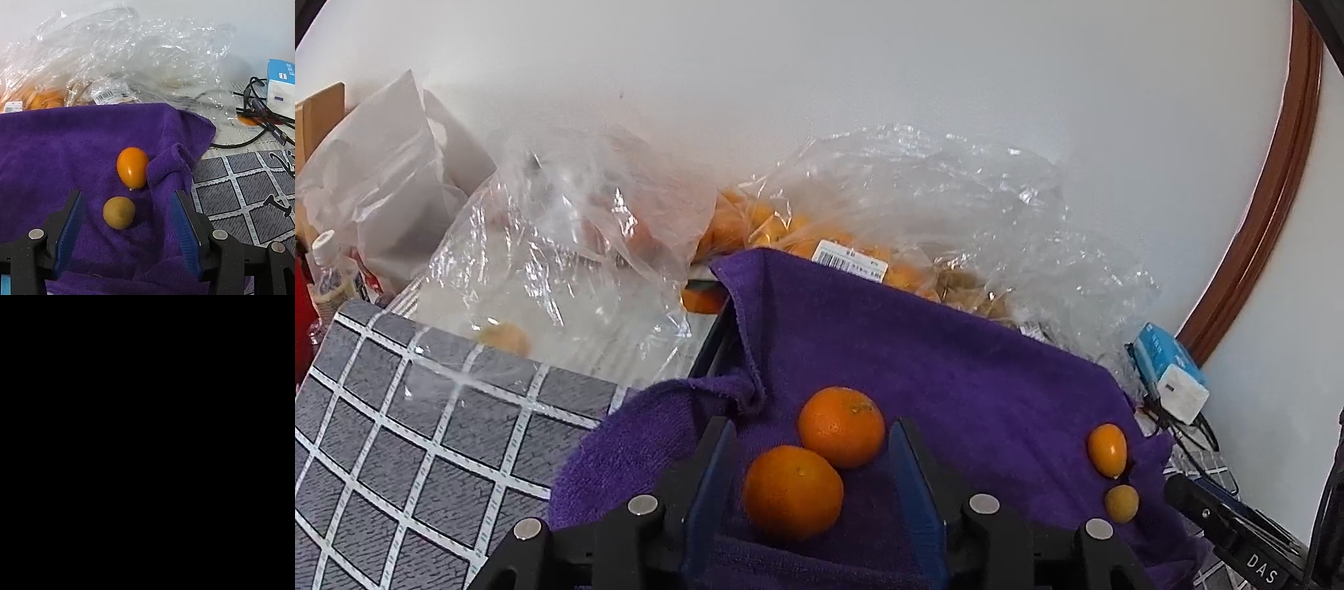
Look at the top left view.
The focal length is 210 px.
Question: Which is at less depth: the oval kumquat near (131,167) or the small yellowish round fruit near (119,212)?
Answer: the small yellowish round fruit

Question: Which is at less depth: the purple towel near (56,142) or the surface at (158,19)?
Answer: the purple towel near (56,142)

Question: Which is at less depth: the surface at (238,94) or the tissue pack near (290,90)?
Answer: the tissue pack near (290,90)

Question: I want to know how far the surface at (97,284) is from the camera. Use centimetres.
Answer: 10.0 cm

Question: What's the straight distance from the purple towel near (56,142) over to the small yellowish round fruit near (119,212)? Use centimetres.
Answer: 15.3 cm

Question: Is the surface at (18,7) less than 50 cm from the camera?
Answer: yep

